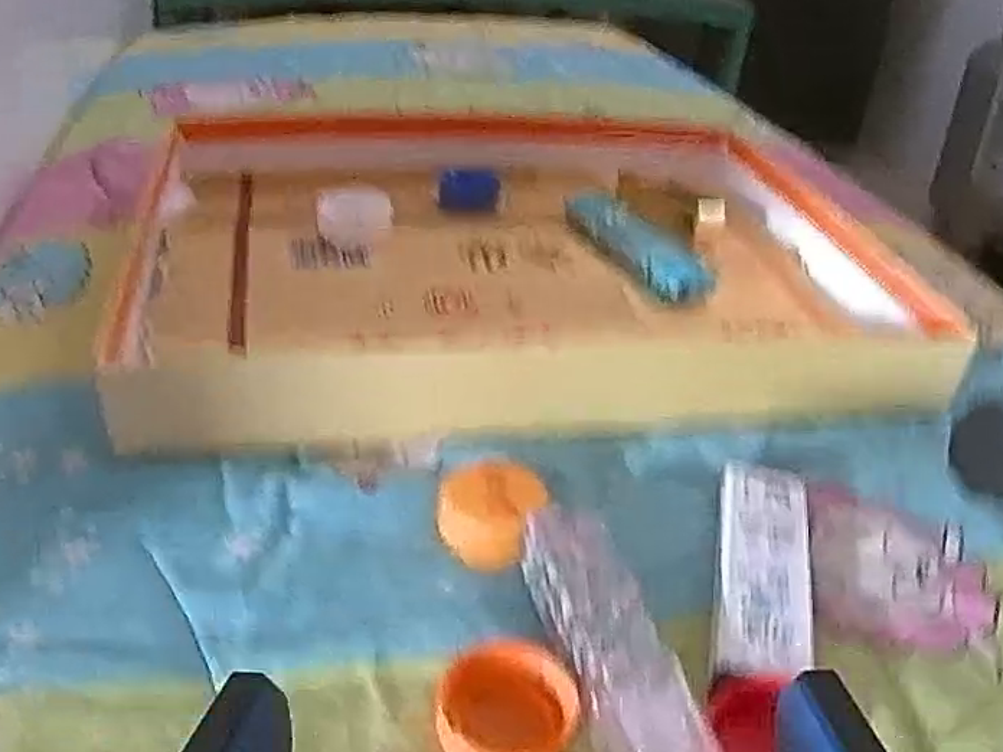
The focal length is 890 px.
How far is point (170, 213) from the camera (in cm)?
35.8
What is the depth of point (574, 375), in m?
0.261
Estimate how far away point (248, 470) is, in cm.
24.1
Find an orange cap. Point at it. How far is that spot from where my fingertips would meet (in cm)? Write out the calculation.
Where the fingertips would meet: at (537, 682), depth ≈ 13.1 cm
Orange cap: at (505, 697), depth ≈ 19.1 cm
Ahead = object depth - fingertip depth = 19.1 - 13.1 = 6.0 cm
Right of the fingertips ≈ -0.7 cm
Down from the fingertips ≈ 2.0 cm
Distance = √(ahead² + right² + down²) = √(6.0² + (-0.7)² + 2.0²) = 6.4 cm
